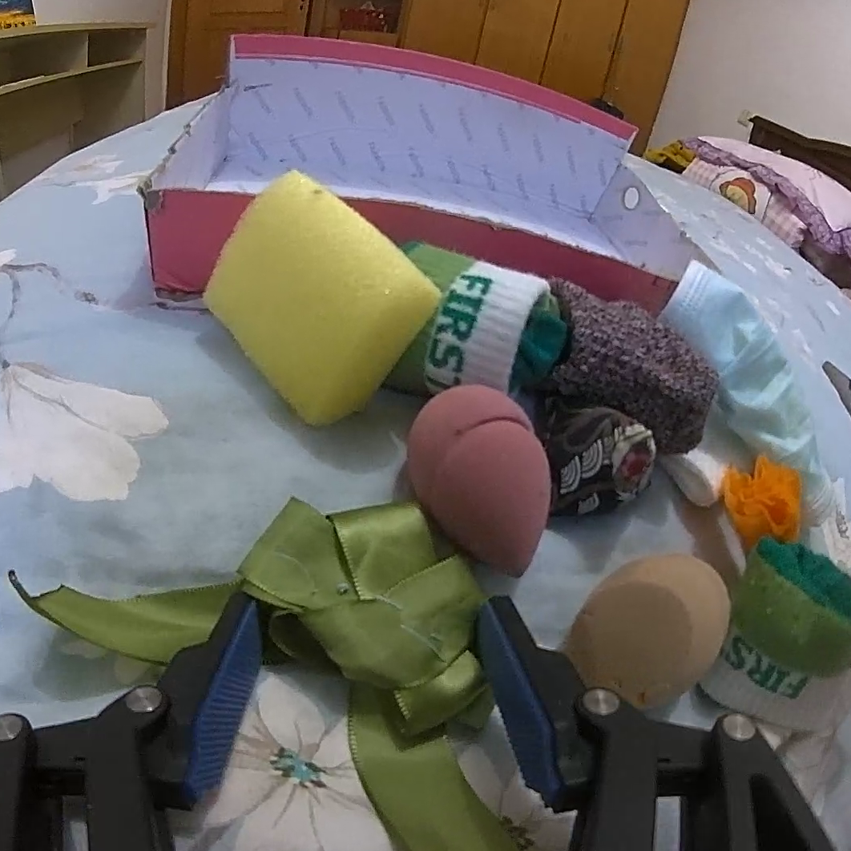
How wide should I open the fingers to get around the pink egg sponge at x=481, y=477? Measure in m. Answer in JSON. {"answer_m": 0.048}
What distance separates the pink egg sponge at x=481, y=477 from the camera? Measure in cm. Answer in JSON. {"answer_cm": 12.0}
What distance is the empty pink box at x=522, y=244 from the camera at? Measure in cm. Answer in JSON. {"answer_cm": 16.9}
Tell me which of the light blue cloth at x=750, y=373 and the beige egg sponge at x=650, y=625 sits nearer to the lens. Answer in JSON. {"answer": "beige egg sponge"}
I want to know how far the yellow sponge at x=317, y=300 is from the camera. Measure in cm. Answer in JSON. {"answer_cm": 13.3}
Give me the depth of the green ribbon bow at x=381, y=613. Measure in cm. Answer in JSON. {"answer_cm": 10.7}
